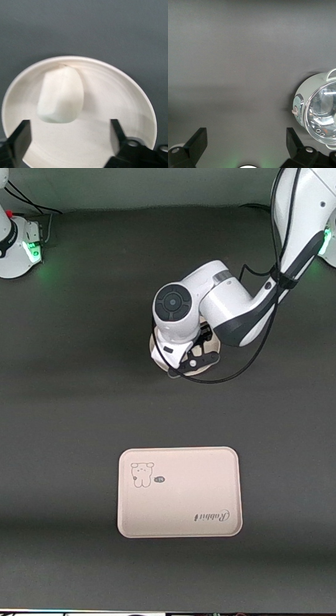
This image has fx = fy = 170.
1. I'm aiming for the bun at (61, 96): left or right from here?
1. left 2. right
1
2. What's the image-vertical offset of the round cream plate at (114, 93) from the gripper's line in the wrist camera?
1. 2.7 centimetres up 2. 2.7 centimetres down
1
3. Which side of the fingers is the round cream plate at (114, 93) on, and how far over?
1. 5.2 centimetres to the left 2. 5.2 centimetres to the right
2
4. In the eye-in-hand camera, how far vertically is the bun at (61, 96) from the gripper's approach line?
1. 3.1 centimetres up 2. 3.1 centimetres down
1
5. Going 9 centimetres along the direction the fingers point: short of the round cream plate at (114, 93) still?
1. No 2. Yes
1
